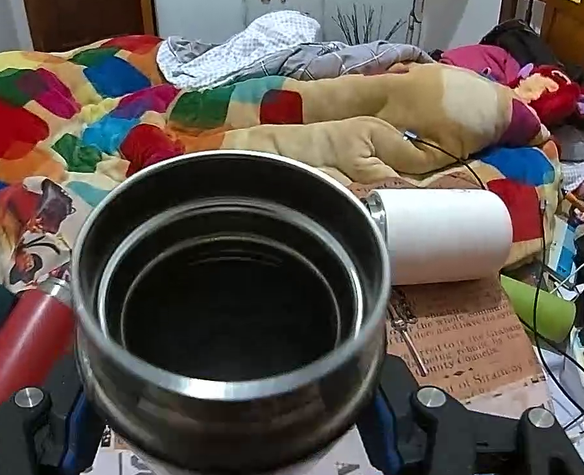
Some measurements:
the depth at the surface at [392, 28] (centimetres)? Number only.
201.5
The surface at [284, 47] or the surface at [497, 311]: which one is nearer the camera?
surface at [497, 311]
Quick one: how much further out is the surface at [94, 102] than the surface at [63, 145] (centimetres)? Number only.
14.3
